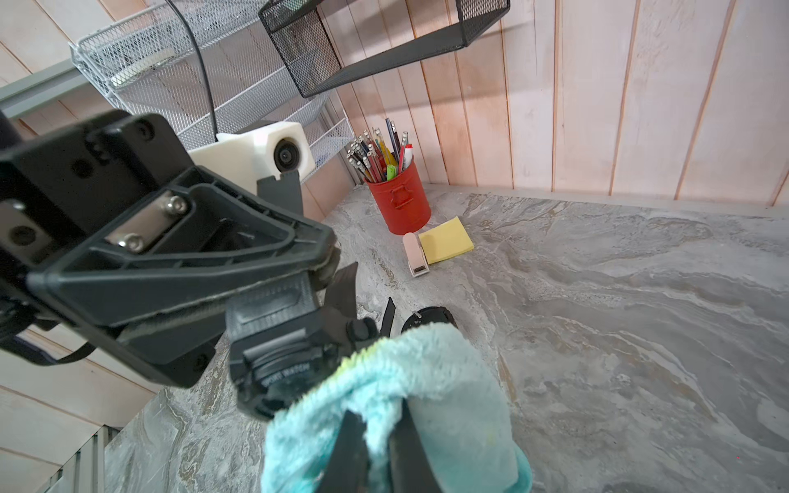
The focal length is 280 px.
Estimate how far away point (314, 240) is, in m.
0.100
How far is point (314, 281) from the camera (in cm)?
9.9
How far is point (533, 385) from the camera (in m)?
0.282
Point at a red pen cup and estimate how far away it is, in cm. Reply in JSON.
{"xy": [399, 200], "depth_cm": 49.3}
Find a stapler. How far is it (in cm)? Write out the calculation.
Location: (414, 255)
Edges: (408, 233), (421, 274)
Span in pixels = √((421 - 408)² + (274 - 233)²) = 43 px
Actual span ≈ 7.0 cm
Distance = focal length × actual span / span in pixels = 280 × 7.0 / 43 = 45.6 cm
